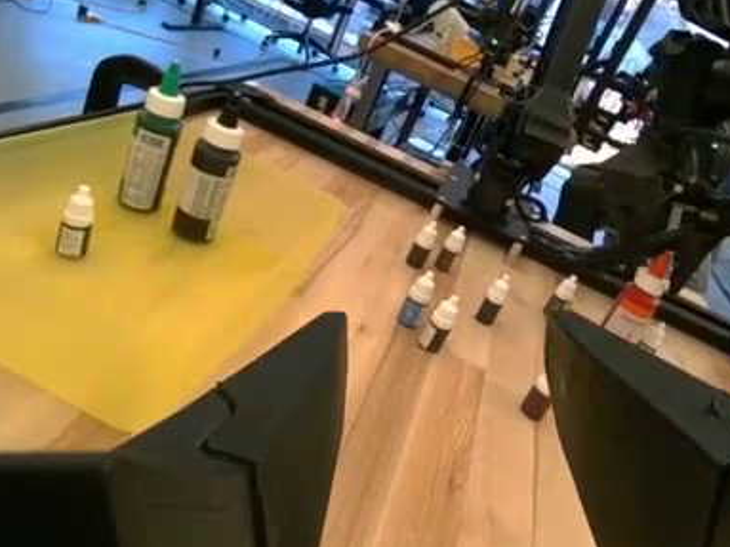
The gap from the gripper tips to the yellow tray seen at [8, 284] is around 261 mm.
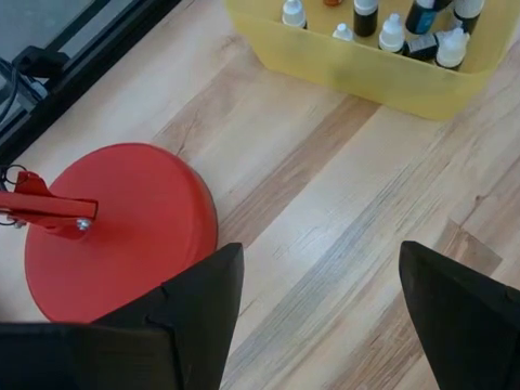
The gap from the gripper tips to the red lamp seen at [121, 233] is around 189 mm.
